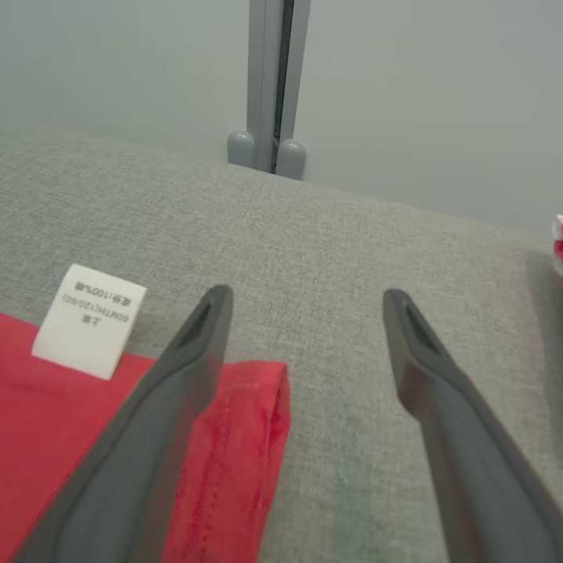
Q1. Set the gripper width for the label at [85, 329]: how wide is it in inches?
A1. 1.0

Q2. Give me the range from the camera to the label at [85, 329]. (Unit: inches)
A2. 4.7

